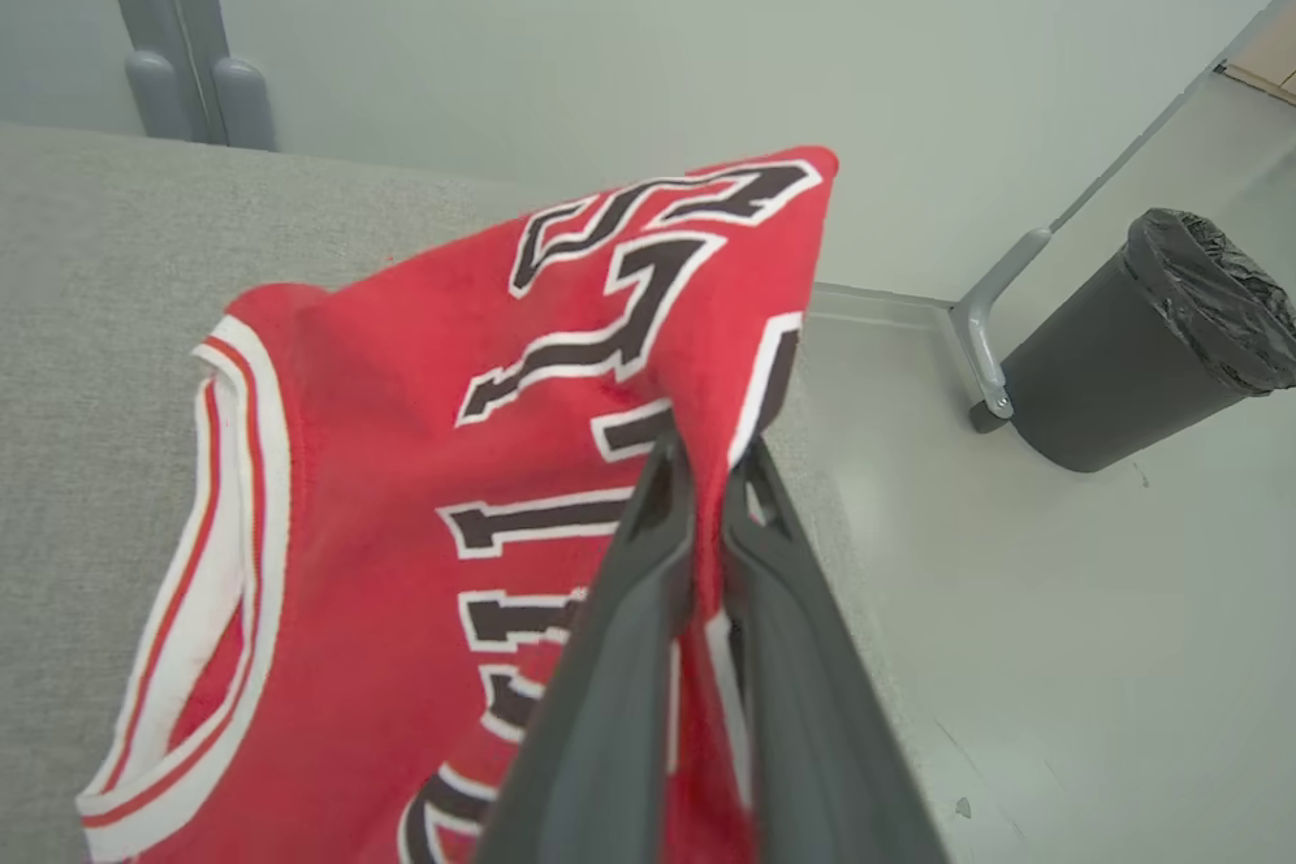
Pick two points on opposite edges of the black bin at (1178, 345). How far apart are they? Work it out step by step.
Physical span: about 37.9 cm
Opposite edges: (1064, 466), (1256, 265)
Apparent span = sqrt((1256 - 1064)^2 + (466 - 265)^2) = 278 px
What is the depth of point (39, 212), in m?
0.28
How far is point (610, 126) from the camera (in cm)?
65.6
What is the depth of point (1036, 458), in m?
1.02
